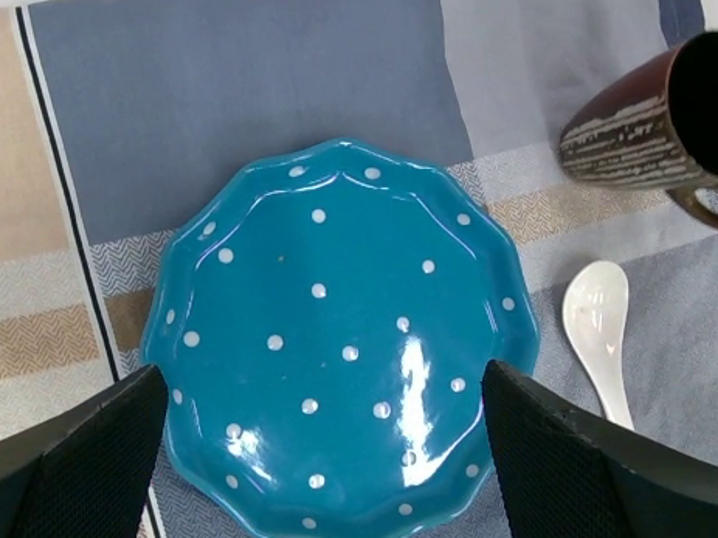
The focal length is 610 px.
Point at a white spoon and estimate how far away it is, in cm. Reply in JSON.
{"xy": [594, 306], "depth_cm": 34.4}
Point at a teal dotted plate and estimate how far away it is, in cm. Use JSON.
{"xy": [340, 298], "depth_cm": 30.5}
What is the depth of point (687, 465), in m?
0.085
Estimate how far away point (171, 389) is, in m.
0.278
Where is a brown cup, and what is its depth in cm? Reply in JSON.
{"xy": [670, 127], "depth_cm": 26.4}
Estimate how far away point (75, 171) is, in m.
0.279
